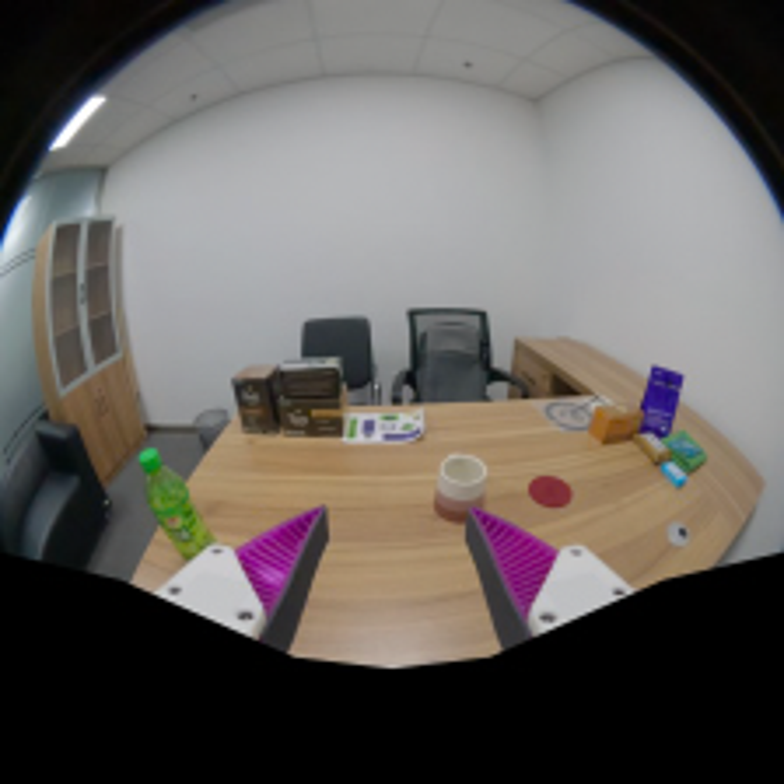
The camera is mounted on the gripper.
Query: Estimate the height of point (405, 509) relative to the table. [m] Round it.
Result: 0.00 m
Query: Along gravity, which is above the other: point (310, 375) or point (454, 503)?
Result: point (310, 375)
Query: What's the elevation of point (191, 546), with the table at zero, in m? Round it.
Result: 0.07 m
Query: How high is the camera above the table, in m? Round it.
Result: 0.37 m
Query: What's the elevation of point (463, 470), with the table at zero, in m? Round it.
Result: 0.05 m
